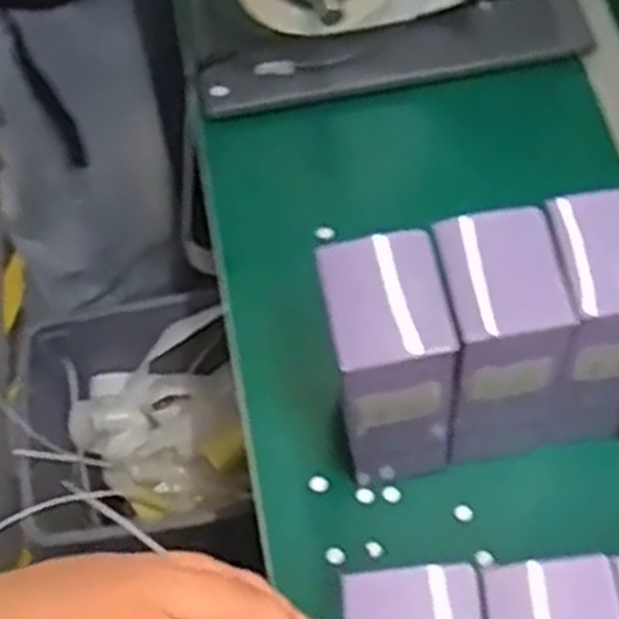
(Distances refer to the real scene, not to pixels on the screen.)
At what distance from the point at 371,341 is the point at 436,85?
1.304 feet

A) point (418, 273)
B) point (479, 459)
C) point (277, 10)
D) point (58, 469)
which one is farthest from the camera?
point (58, 469)

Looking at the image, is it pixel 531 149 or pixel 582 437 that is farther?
pixel 531 149

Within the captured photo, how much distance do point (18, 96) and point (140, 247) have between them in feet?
0.934

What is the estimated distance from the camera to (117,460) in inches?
44.70

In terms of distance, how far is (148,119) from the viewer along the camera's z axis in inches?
40.70

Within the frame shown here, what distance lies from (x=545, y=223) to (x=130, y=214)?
656 mm

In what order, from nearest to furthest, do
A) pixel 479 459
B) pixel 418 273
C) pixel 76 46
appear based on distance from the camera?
pixel 418 273
pixel 479 459
pixel 76 46

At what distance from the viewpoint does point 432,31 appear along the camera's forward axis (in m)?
0.843

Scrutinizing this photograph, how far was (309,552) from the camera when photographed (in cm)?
68.1

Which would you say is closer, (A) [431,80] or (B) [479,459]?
(B) [479,459]

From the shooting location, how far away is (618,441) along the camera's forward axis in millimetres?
676

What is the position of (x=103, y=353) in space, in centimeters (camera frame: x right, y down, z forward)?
(-22.7, 4.9, 110.2)

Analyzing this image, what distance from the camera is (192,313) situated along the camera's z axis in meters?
1.073

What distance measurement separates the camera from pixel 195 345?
1.165 metres

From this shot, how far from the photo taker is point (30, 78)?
35.87 inches

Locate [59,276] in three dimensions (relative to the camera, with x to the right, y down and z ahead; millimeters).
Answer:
(-283, -37, 1145)

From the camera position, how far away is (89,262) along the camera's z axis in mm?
1147

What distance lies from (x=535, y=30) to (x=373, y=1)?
161mm

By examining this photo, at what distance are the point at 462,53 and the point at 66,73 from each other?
364mm

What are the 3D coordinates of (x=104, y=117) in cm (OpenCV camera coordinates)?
(-20.1, -18.9, 99.6)

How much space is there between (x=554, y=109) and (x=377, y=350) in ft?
1.380

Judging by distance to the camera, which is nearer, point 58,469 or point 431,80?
point 431,80
